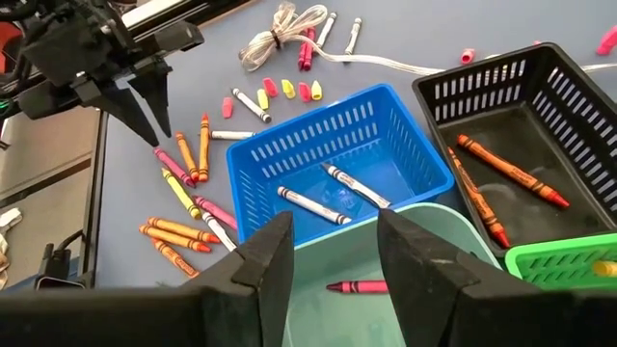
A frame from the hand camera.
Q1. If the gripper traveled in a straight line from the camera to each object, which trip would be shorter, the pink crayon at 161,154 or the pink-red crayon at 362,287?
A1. the pink-red crayon

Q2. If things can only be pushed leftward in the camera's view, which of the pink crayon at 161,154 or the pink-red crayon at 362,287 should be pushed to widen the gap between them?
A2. the pink crayon

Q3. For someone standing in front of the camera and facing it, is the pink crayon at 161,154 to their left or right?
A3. right

